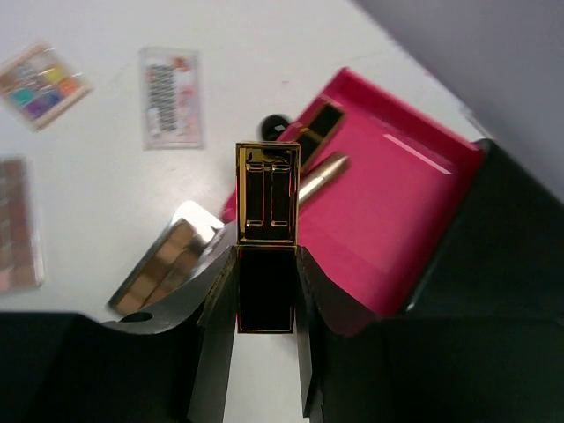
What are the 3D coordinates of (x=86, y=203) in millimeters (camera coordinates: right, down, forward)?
(-199, -14, 348)

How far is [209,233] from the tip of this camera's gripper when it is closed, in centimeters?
23.4

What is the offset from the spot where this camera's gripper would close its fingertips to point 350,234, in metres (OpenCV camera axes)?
(0.061, -0.002, 0.130)

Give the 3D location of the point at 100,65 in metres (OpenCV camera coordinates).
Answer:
(-0.201, -0.167, 0.377)

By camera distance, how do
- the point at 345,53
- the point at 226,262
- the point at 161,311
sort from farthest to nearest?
1. the point at 345,53
2. the point at 226,262
3. the point at 161,311

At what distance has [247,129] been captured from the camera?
40.7cm

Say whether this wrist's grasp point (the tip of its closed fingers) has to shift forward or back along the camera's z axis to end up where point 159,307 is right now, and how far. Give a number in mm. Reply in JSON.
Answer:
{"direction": "back", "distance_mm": 66}

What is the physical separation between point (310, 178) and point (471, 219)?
12.1 cm

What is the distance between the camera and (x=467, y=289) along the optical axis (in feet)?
0.748

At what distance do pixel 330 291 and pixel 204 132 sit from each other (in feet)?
1.101

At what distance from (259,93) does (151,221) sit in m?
0.199

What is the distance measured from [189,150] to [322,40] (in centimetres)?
23.7

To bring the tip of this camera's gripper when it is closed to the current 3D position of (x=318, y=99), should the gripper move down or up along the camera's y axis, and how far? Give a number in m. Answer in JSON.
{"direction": "up", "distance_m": 0.115}

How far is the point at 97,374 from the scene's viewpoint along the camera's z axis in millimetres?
39

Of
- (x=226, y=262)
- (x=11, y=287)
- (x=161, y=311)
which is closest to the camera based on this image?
(x=161, y=311)

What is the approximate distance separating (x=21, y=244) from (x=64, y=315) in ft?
1.208

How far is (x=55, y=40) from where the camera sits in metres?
0.370

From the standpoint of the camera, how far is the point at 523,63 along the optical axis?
0.425 metres

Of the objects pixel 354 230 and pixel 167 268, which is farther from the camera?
pixel 167 268

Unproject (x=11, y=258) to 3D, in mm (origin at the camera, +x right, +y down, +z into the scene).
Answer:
(-254, 39, 320)

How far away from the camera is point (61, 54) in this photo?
369 millimetres

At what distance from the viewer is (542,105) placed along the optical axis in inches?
17.61

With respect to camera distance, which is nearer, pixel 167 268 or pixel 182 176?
pixel 167 268

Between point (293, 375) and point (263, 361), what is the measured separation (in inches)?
1.44

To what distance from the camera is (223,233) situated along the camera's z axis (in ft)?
1.232

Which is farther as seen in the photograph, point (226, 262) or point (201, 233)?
point (201, 233)

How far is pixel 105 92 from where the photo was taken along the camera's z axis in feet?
1.225
